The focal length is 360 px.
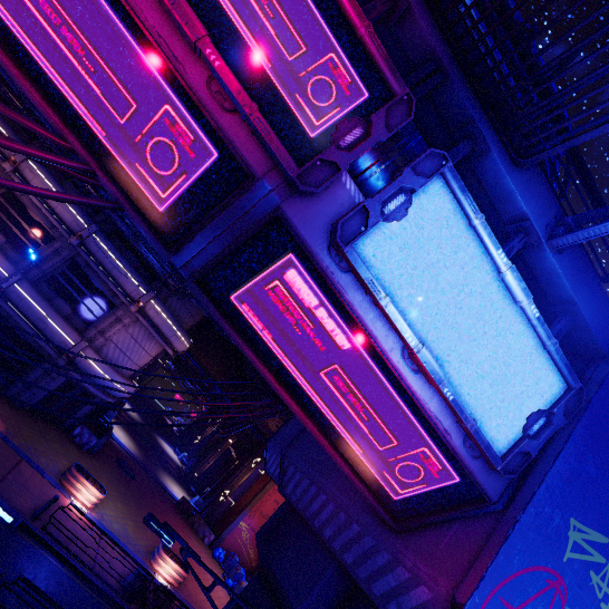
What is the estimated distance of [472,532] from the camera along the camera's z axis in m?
4.66

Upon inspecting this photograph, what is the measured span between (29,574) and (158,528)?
925 cm

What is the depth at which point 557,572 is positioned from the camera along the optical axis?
4.66 meters

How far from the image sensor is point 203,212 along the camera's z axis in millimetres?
4003

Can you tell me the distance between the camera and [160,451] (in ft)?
129

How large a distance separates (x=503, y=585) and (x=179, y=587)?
68.6 ft

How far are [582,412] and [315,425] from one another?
3.78m

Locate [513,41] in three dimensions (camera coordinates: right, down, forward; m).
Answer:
(3.10, -3.90, 5.50)

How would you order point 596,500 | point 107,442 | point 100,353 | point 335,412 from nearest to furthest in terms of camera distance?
point 335,412 < point 596,500 < point 100,353 < point 107,442

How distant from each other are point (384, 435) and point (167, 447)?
46834 millimetres

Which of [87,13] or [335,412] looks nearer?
[87,13]

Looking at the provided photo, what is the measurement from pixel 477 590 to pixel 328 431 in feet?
7.97

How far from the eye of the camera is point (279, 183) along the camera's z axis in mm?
3716

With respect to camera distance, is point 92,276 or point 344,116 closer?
point 344,116

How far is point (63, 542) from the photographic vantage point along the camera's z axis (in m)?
13.5

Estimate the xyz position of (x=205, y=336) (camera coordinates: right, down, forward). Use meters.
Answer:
(-8.69, 2.82, 31.03)

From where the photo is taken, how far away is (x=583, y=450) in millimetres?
5035

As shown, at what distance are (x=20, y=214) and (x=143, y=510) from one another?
19507 millimetres

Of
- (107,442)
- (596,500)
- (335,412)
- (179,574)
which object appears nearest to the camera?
(335,412)

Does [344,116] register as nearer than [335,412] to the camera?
Yes

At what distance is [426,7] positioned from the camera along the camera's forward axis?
4500 mm

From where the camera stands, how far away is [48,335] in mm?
19159

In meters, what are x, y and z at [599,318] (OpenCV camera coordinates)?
(4.48, 0.22, 5.54)
